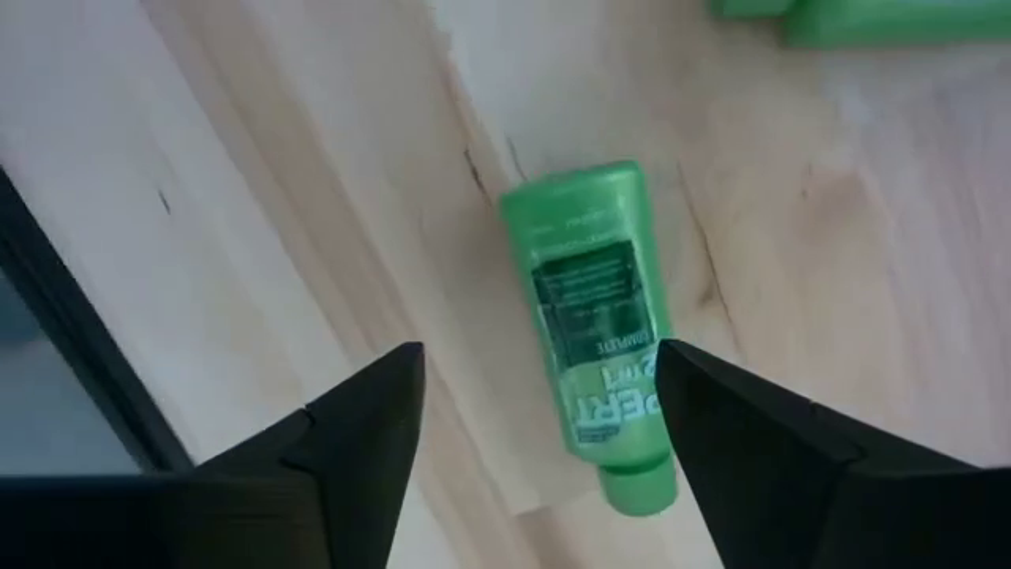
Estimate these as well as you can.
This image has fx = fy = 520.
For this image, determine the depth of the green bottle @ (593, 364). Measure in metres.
That's 0.131 m.
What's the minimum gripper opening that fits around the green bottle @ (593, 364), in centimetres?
My estimate is 3.3 cm.
